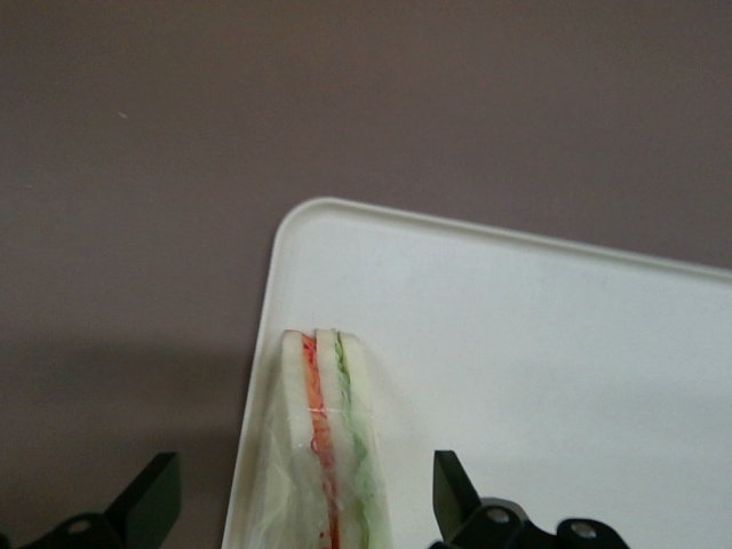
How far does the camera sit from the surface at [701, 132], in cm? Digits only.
35.2
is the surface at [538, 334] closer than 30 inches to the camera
yes
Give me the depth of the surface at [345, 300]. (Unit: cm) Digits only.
29.8
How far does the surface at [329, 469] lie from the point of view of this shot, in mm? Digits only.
209
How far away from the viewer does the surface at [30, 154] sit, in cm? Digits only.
28.5
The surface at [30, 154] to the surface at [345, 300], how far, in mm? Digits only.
225
